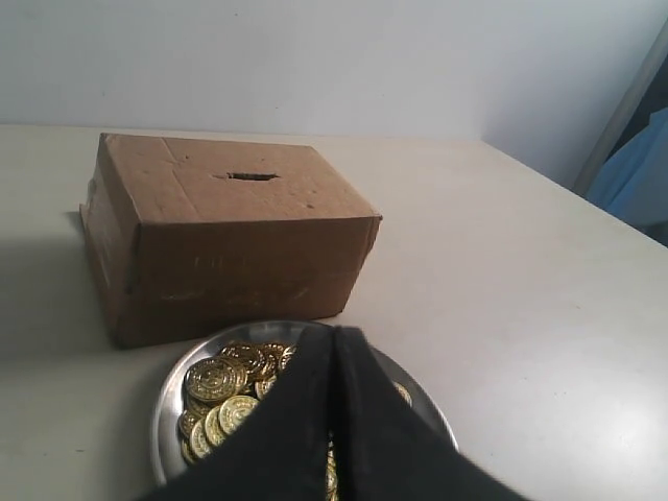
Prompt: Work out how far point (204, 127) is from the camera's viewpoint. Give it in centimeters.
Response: Around 73.7 centimeters

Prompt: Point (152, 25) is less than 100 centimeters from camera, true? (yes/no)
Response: Yes

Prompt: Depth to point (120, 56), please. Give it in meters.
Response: Around 0.620 meters

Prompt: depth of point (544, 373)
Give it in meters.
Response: Around 0.472 meters

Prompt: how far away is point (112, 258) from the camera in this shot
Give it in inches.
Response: Around 13.9 inches

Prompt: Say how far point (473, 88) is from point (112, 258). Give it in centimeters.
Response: Around 83.0 centimeters

